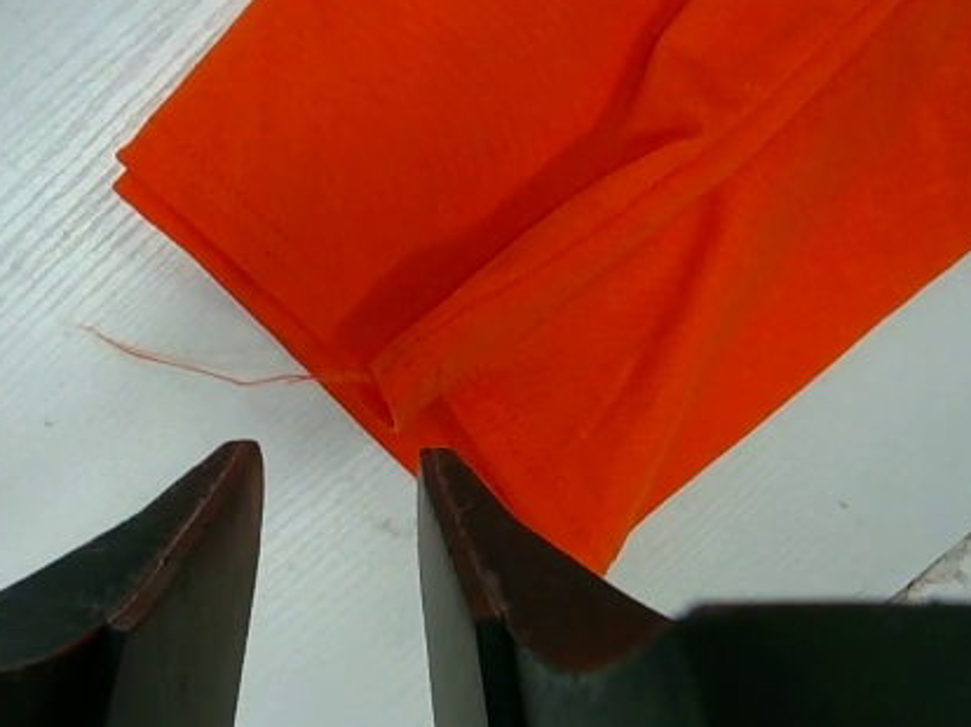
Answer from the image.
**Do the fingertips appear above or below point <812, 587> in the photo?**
In the photo, the fingertips are above point <812, 587>.

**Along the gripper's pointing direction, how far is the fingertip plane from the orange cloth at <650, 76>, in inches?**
Around 5.6 in to go.

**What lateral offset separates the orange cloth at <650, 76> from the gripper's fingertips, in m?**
Approximately 0.083 m right.

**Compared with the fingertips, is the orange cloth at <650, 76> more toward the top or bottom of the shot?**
The orange cloth at <650, 76> is closer to the top edge than the fingertips.

